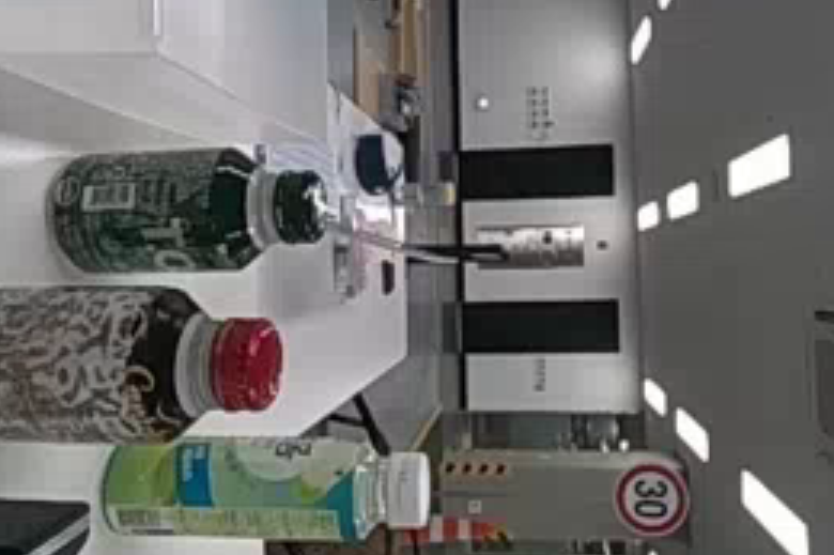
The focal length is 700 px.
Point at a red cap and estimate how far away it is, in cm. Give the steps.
Position in the image: (248, 351)
Edge pixels: (246, 322), (246, 409)
Span in pixels = 409 - 322 = 87 px
Real span ≈ 3.5 cm
Distance = focal length × real span / span in pixels = 700 × 3.5 / 87 = 28.2 cm
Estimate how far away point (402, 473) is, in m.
0.376
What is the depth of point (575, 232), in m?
8.303
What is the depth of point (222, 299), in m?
0.555
